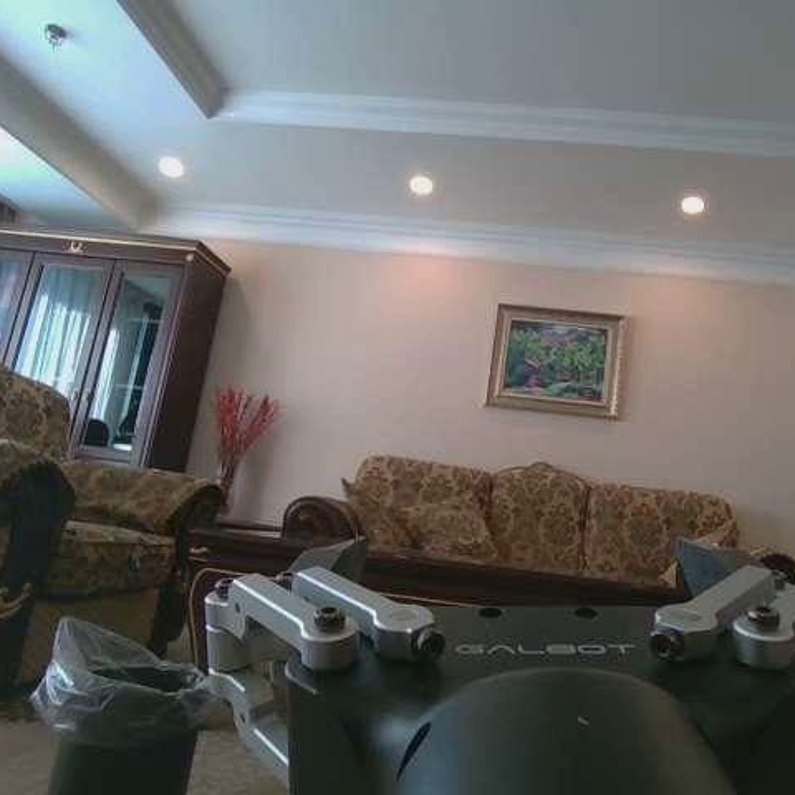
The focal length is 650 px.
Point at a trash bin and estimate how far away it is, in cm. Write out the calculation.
Location: (123, 709)
Endpoints: (32, 694), (193, 754)
Apparent size = sqrt((193 - 32)^2 + (754 - 694)^2) = 172 px
Physical size ≈ 27.7 cm
Distance from the camera = focal length * physical size / apparent size = 650 * 27.7 / 172 = 104.7 cm
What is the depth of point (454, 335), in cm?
404.0
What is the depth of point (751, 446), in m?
3.76
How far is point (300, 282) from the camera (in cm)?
419.4
